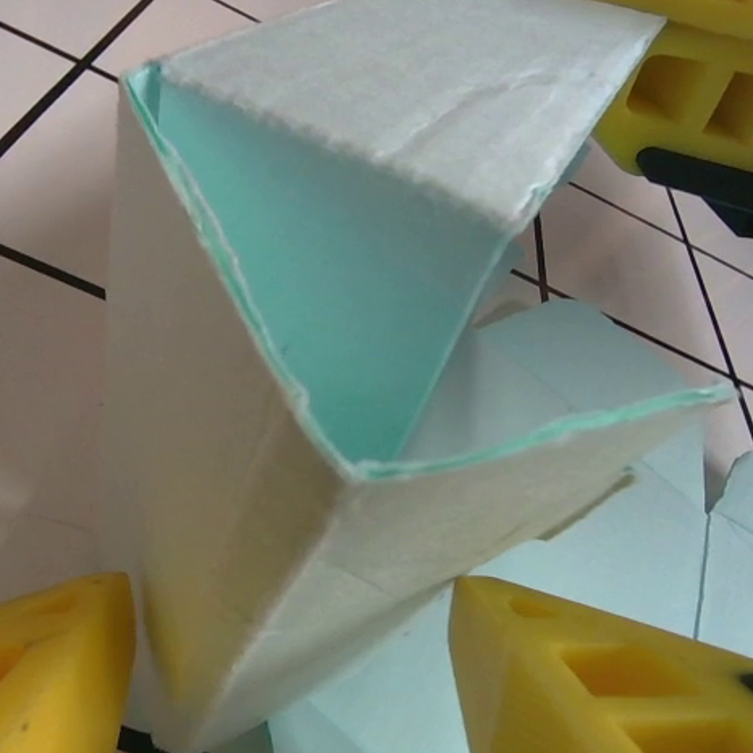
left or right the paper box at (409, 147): Right
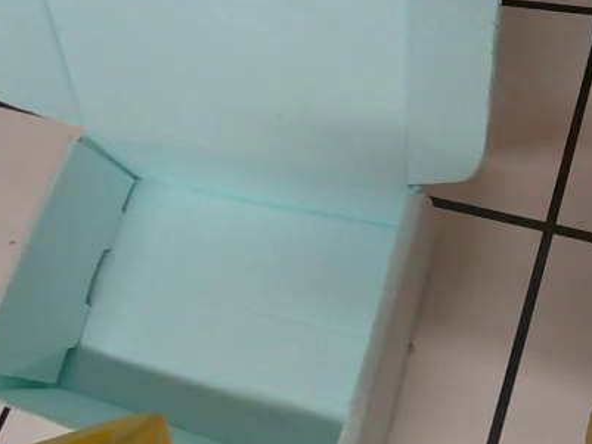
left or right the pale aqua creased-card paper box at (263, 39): Left
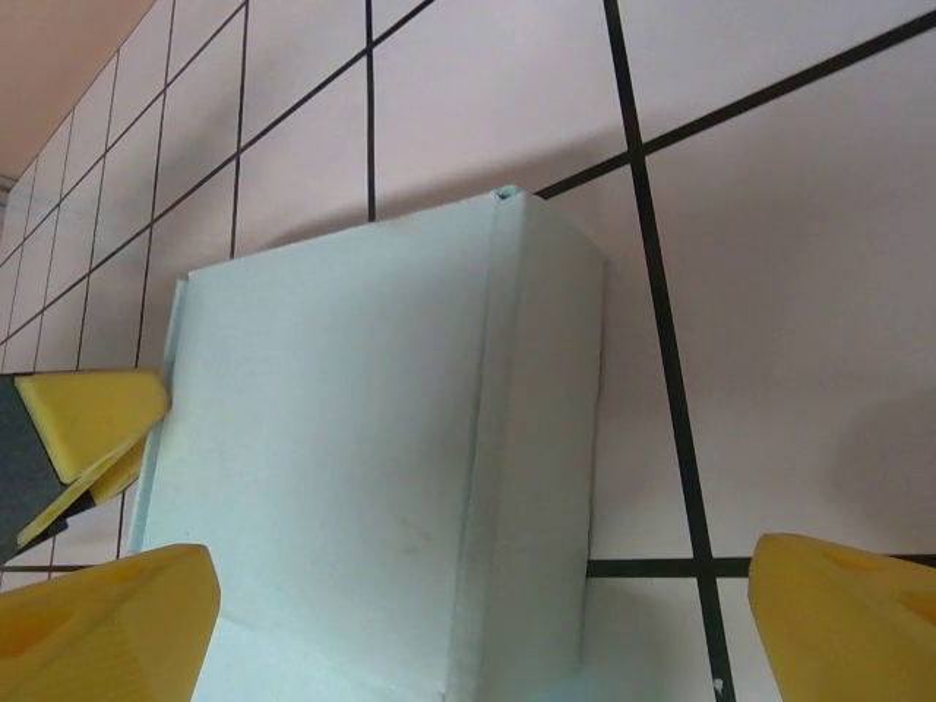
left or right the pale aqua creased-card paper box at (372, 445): Left
